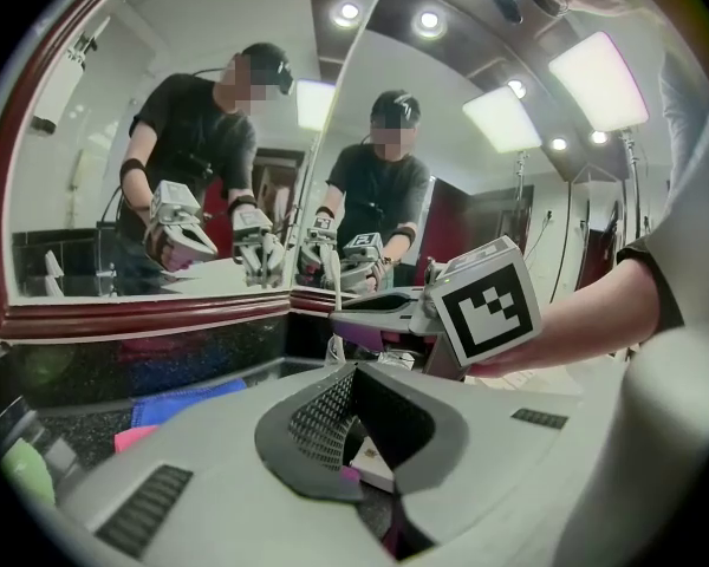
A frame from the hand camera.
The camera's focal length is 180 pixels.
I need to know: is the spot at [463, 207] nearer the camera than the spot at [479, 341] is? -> nope
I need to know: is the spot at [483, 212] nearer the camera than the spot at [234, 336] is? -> nope
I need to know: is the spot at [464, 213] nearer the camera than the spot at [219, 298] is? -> nope
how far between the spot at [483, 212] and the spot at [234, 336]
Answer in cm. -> The distance is about 249.5 cm.
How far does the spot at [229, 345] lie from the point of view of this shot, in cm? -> Depth: 20.8 cm.
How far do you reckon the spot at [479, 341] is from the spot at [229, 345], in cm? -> Close to 27.9 cm.
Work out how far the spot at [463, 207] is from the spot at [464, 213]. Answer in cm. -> The distance is about 7.0 cm.
